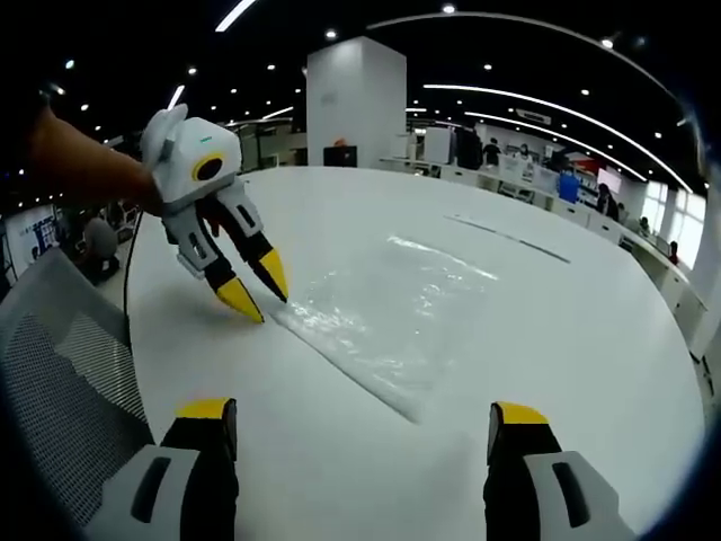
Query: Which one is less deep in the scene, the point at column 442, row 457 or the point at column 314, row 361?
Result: I'd say the point at column 442, row 457.
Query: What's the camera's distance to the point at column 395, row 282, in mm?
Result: Roughly 262 millimeters.
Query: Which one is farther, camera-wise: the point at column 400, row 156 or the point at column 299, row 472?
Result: The more distant is the point at column 400, row 156.
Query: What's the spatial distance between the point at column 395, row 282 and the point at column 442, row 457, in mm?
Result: It comes to 186 millimeters.
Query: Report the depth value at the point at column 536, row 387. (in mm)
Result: The depth is 142 millimeters.
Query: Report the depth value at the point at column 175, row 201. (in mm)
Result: I'd estimate 131 millimeters.
